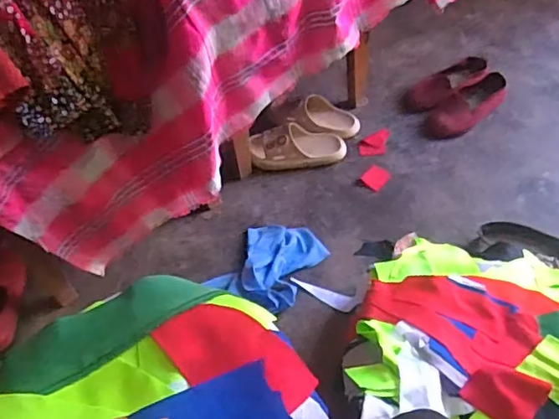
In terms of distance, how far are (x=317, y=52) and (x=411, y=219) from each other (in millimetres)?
405

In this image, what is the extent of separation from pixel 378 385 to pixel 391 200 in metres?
0.473

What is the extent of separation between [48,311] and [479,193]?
89.2 centimetres

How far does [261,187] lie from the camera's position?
1197mm

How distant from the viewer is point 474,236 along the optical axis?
1094 mm

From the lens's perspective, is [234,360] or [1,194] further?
[1,194]

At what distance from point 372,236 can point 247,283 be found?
276mm

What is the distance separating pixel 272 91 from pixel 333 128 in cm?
35.6

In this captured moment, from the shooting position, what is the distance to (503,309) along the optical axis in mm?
875

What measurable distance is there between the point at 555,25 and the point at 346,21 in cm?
79.2

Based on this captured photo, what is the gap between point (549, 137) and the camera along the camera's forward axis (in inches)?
49.35

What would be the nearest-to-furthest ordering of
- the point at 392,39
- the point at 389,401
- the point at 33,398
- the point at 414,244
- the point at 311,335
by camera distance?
the point at 33,398, the point at 389,401, the point at 311,335, the point at 414,244, the point at 392,39

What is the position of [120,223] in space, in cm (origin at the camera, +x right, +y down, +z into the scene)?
(-27.2, 2.4, 95.1)

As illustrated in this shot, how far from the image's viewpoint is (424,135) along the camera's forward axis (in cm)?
128.6

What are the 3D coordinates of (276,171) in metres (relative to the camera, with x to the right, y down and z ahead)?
(-0.006, -0.084, 1.225)

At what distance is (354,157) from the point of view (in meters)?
1.244

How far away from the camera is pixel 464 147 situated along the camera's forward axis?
1258mm

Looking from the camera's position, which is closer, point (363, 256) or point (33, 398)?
point (33, 398)

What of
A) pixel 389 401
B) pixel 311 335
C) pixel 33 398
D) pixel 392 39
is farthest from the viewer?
pixel 392 39

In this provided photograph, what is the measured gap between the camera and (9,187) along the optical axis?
31.82 inches

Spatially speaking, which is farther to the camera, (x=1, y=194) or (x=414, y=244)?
(x=414, y=244)

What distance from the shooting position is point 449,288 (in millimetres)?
897

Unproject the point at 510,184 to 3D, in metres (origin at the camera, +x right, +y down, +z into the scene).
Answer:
(0.494, -0.053, 1.192)
